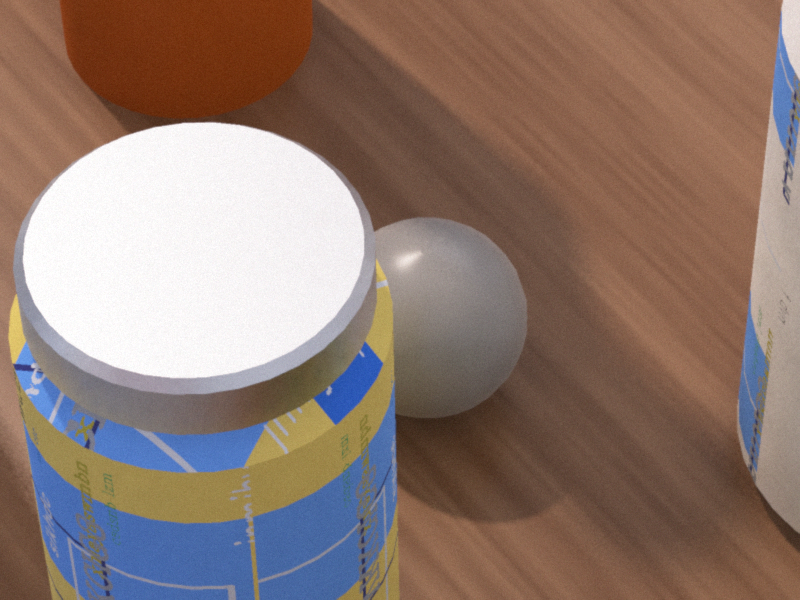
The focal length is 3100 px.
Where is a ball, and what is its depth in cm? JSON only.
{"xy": [449, 315], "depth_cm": 64.0}
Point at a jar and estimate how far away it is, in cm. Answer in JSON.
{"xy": [207, 373], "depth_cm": 52.2}
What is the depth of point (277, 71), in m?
0.732
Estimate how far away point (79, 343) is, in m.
0.527
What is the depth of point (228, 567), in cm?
55.6
